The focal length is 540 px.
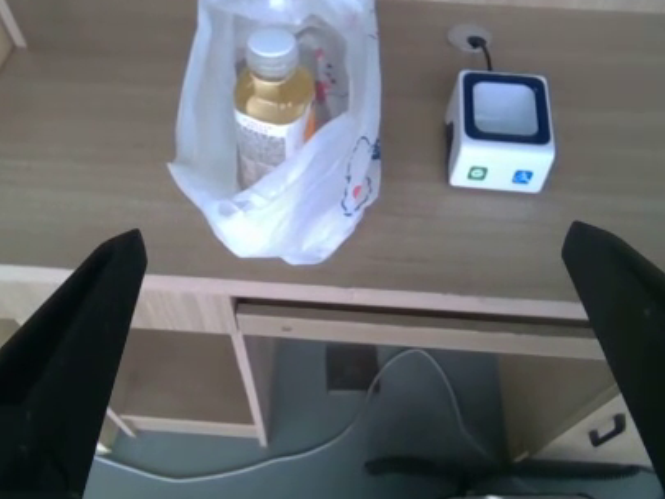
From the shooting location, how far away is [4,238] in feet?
1.671

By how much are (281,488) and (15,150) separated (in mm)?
782

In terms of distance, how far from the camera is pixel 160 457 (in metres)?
1.066

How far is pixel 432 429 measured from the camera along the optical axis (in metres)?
1.128

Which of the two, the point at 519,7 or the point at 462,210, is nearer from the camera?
the point at 462,210

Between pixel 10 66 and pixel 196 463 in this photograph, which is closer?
pixel 10 66

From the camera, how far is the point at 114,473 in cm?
104.4

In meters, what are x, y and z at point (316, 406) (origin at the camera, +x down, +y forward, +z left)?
(0.333, 1.142, 0.040)

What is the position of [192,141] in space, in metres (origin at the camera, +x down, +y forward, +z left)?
(-0.093, 0.476, 0.124)

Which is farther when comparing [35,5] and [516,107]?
[35,5]

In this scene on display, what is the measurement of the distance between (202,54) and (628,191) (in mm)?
455

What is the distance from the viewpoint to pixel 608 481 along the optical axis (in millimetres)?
1104

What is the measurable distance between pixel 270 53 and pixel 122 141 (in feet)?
0.865

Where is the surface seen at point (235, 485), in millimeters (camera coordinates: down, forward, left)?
(463, 1043, 193)

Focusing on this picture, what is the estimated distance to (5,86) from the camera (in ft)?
2.079

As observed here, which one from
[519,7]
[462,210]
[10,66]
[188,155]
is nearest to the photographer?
[188,155]

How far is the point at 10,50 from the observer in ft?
2.196

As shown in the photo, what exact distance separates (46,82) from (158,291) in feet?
1.019

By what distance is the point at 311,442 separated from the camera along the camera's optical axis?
3.602 feet

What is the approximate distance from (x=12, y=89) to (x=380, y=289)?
1.634 ft

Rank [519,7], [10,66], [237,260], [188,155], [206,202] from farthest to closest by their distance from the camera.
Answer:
[519,7]
[10,66]
[237,260]
[188,155]
[206,202]

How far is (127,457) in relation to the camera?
3.486 feet

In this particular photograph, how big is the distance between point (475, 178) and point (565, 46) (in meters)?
0.297
